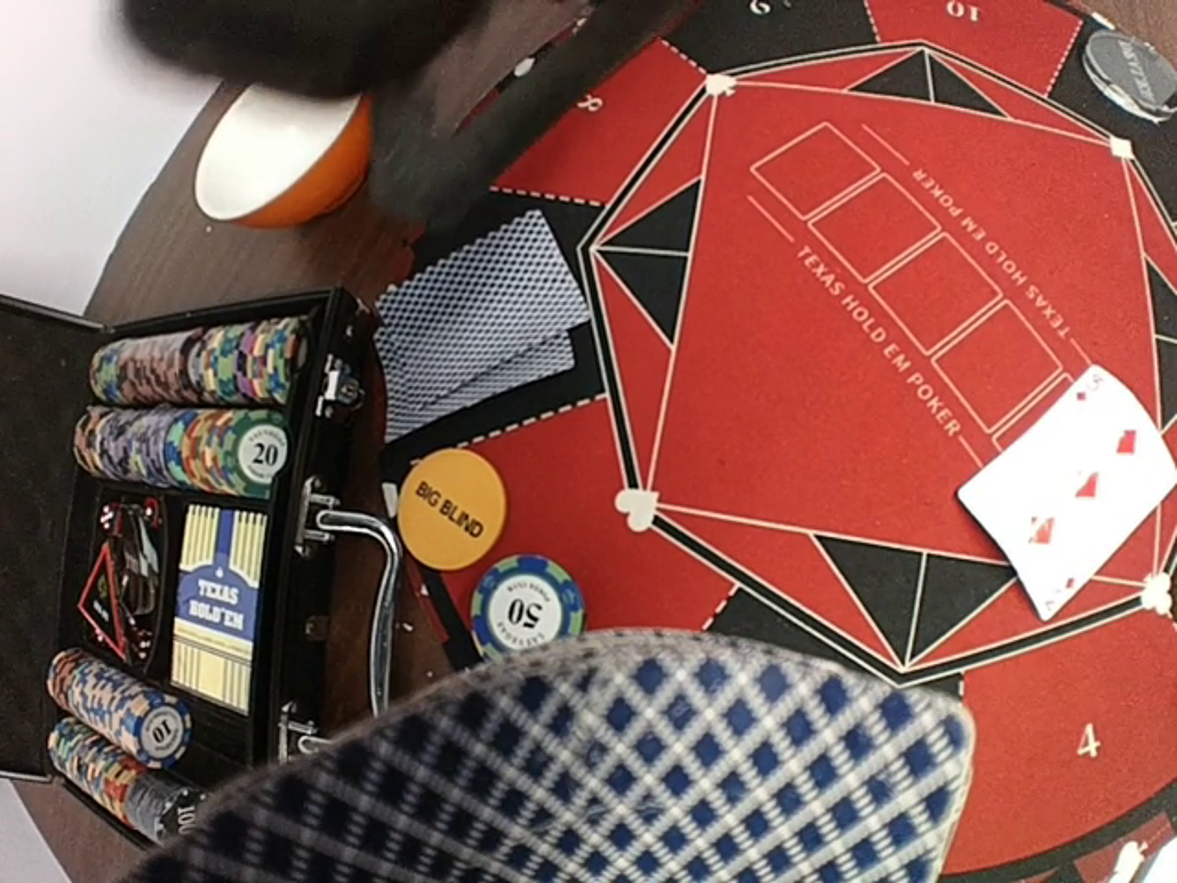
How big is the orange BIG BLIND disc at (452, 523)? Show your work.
Physical span ≈ 4.8 cm
Endpoints: (452, 449), (452, 571)
Apparent span = 571 - 449 = 122 px
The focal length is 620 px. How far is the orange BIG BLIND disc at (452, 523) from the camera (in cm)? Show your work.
Distance = focal length · physical span / apparent span = 620 · 4.8 / 122 = 24.4 cm
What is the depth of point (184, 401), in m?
0.262
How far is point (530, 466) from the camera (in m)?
0.237
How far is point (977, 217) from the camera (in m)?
0.212
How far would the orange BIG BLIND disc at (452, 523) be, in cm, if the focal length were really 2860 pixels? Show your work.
Distance = focal length · physical span / apparent span = 2860 · 4.8 / 122 = 112.5 cm
